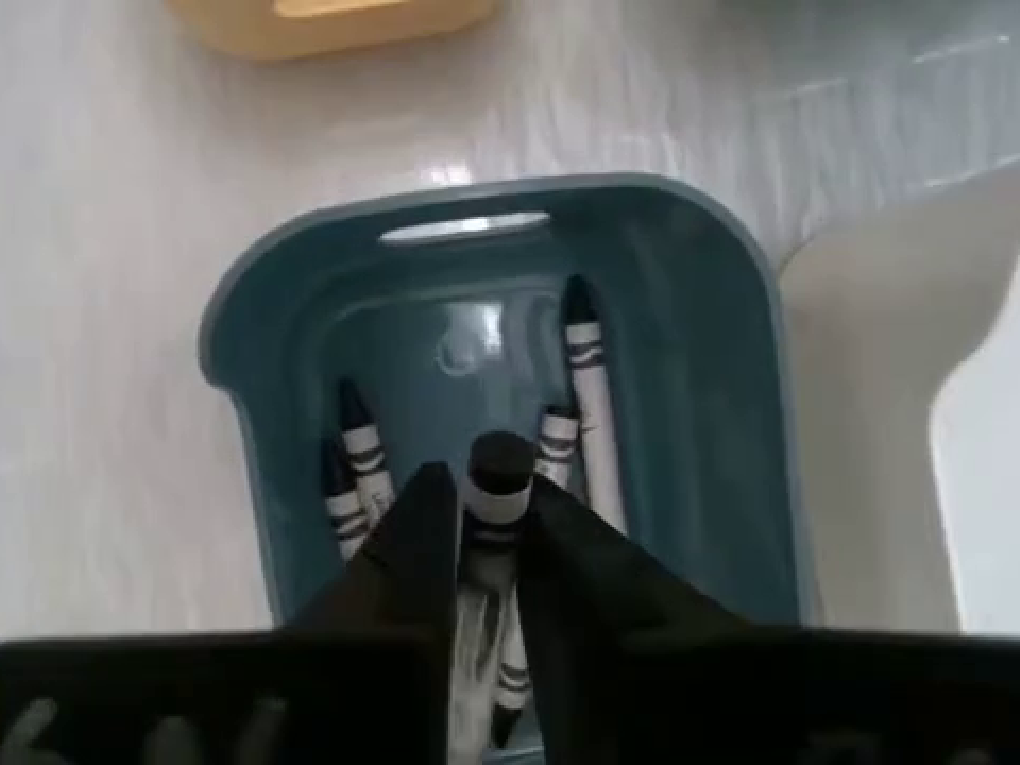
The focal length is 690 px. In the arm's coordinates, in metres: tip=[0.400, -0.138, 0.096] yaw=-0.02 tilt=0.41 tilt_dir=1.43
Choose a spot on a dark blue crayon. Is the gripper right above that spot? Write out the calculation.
Dark blue crayon: pixel (498, 472)
Where the gripper would land: (447, 466)
Gap right in the picture ~ -0.001 m
Gap up in the picture ~ 0.006 m
Picture right, in the arm's axes = (cos(yaw), sin(yaw)) = (cos(-0.02), sin(-0.02)) = (1.000, -0.020)
Picture up, in the arm's axes = (-sin(yaw), cos(yaw)) = (0.020, 1.000)
Move = gap right * picture right + gap up * picture up = -0.001 * (1.000, -0.020) + 0.006 * (0.020, 1.000) = (-0.001, 0.006) m
Goal = tip + move = (0.400, -0.138) + (-0.001, 0.006) = (0.399, -0.132) m
Distance to move = sqrt((-0.001)**2 + 0.006**2) = 0.006 m
Lined up (within 0.02 m)? 0.006 < 0.02, so yes
